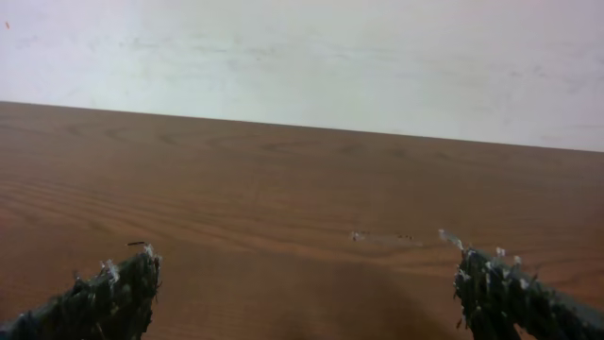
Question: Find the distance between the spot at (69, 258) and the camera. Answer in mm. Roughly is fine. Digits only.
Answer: 312

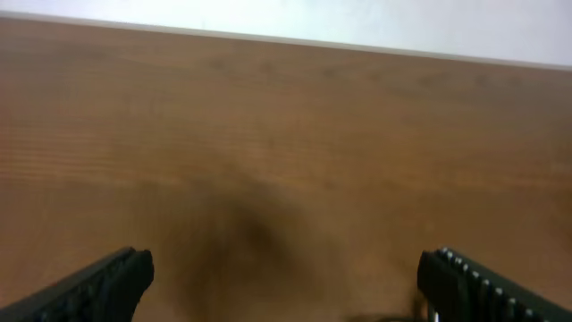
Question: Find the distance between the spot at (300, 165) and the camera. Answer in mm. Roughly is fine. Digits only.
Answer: 388

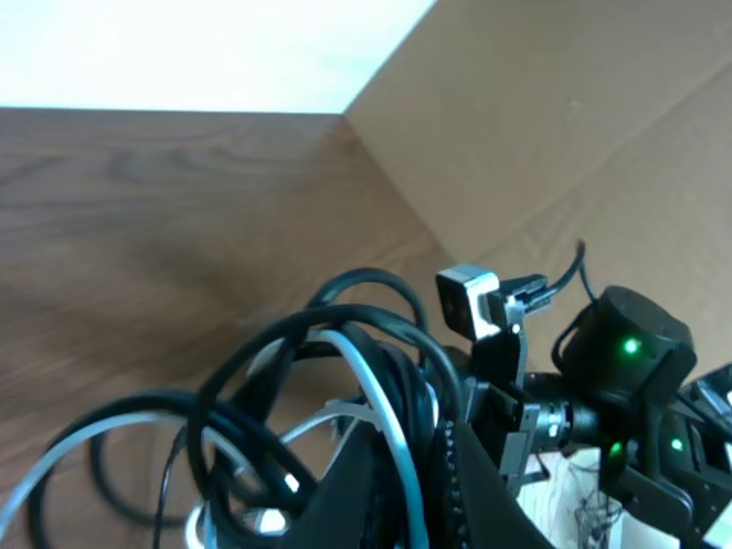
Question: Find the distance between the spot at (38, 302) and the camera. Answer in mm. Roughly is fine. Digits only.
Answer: 444

